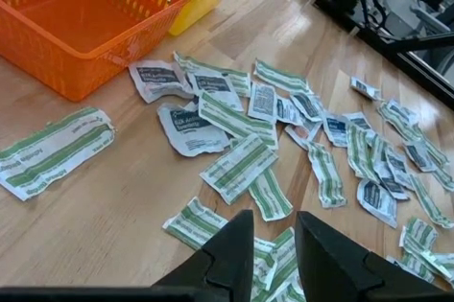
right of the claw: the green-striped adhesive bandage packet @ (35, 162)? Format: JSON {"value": false}
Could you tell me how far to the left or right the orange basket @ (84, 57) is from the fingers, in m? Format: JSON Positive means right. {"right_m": -0.109}
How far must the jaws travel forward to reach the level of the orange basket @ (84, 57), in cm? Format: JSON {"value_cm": 10.4}
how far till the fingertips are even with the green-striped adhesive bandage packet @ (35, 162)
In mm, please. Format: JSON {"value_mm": 91}
